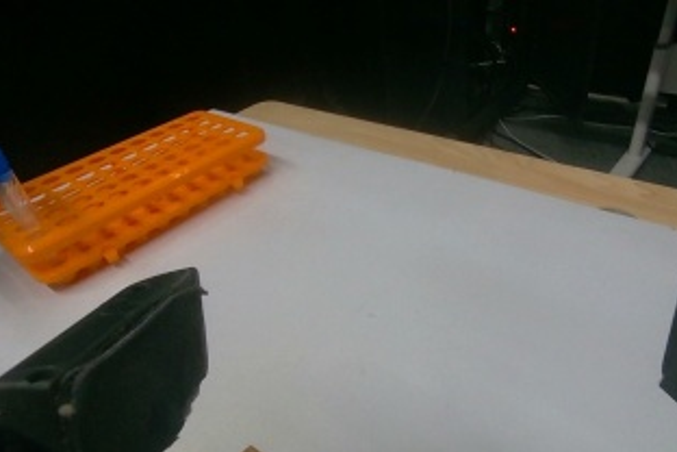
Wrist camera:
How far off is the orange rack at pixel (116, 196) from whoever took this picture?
40.5 centimeters

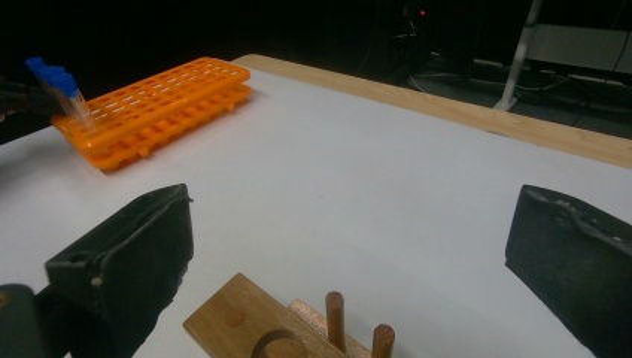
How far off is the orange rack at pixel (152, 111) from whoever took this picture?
40.7 centimeters

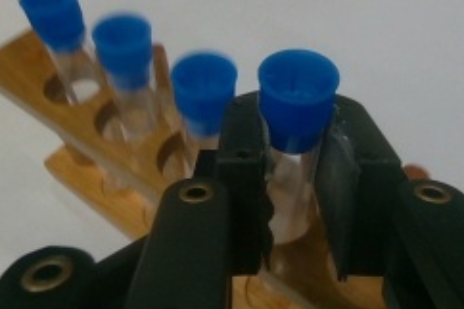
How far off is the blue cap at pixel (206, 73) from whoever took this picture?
8.6 centimeters

